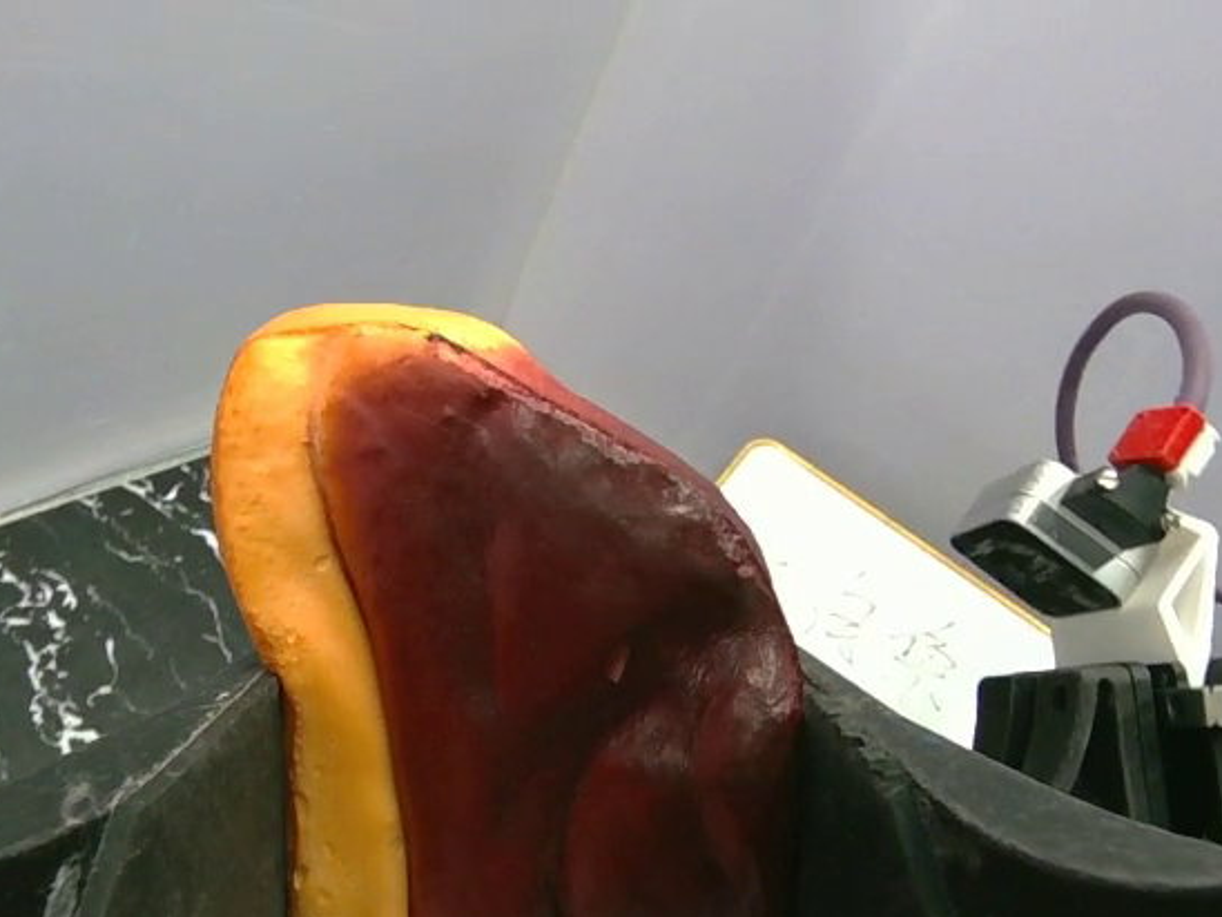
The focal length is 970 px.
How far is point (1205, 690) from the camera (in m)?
0.23
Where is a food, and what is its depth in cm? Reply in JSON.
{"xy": [498, 574], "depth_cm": 11.4}
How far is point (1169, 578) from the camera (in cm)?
24.8
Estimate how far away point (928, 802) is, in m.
0.09
